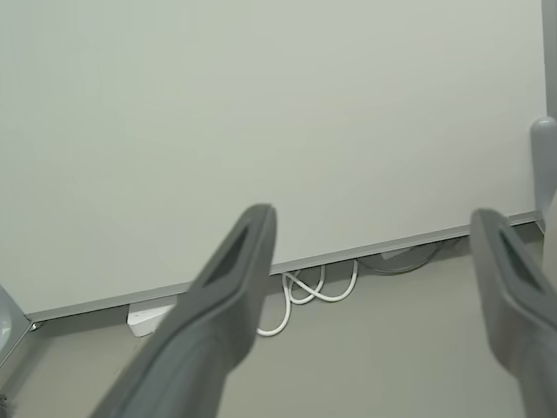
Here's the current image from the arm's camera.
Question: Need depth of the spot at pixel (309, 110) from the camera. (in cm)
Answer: 68.0 cm

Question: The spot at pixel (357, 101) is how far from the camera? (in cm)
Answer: 66.2 cm

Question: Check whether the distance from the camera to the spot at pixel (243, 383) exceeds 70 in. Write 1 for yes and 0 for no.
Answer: 0

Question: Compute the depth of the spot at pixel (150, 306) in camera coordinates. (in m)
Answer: 0.950 m

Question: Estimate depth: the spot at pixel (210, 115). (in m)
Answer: 0.705 m

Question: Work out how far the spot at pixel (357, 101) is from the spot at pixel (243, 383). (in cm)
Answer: 44.5 cm

